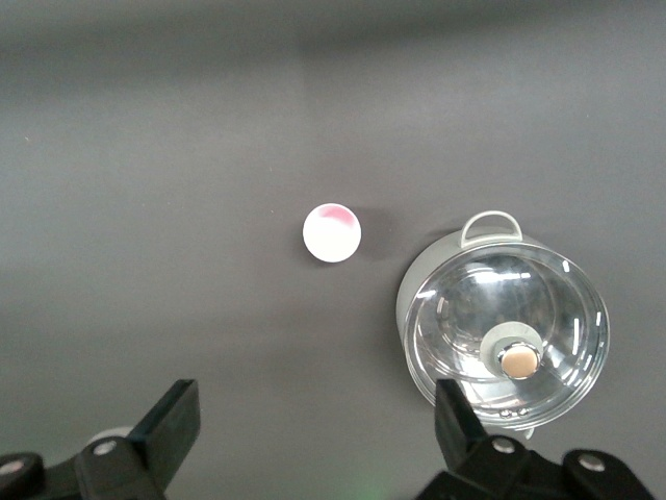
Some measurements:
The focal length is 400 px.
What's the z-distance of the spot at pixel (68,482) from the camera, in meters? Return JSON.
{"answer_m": 0.101}
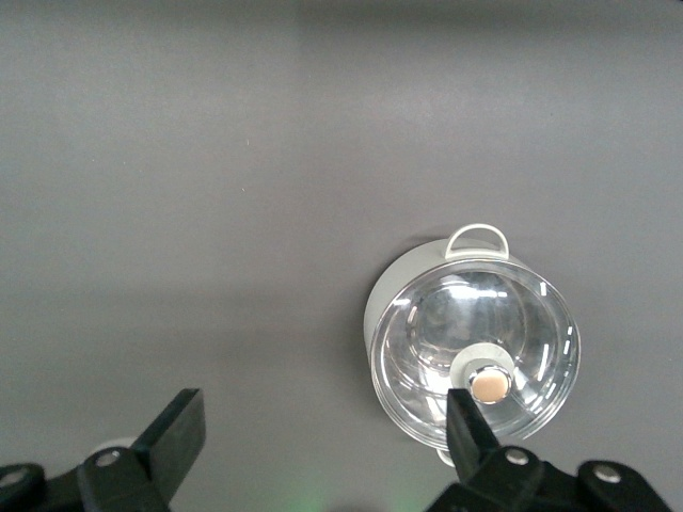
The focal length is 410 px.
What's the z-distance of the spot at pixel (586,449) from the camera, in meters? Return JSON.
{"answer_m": 0.650}
